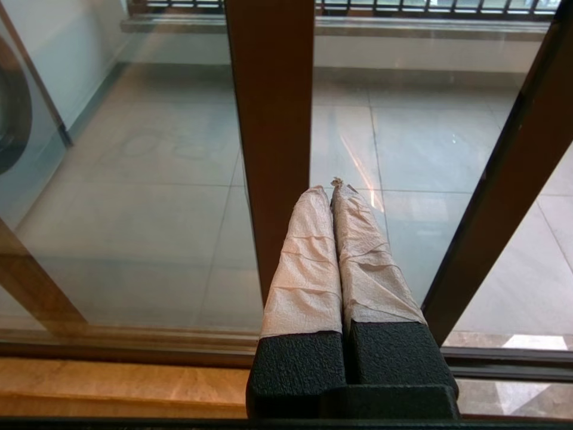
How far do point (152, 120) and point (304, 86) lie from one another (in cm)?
19.1

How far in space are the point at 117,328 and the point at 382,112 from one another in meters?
0.820

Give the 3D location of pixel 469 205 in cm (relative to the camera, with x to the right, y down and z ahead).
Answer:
(30.2, -1.5, 63.3)

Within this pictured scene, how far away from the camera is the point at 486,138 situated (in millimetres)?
534

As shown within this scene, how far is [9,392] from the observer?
3.257ft

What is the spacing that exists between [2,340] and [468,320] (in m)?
1.308

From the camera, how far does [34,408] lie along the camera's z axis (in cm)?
98.3

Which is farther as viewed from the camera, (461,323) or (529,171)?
(461,323)

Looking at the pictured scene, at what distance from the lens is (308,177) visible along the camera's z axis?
0.509 meters

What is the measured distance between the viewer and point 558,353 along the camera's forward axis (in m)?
1.026

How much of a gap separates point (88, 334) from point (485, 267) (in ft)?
3.146

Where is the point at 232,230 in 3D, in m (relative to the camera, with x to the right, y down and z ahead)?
(-0.088, 0.026, 0.635)

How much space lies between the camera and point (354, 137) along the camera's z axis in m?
0.540

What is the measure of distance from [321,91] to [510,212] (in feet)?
1.275

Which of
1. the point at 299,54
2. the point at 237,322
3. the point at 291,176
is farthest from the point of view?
the point at 237,322

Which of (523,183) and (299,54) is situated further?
(523,183)

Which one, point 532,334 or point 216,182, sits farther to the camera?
point 532,334

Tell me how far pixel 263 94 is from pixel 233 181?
6.28 inches

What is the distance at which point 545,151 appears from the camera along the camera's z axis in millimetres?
536

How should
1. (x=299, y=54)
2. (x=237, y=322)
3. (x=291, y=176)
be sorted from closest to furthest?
(x=299, y=54), (x=291, y=176), (x=237, y=322)

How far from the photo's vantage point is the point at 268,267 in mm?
667

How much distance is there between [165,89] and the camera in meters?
0.440

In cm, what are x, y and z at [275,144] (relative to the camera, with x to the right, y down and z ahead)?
(-1.4, -8.4, 47.1)
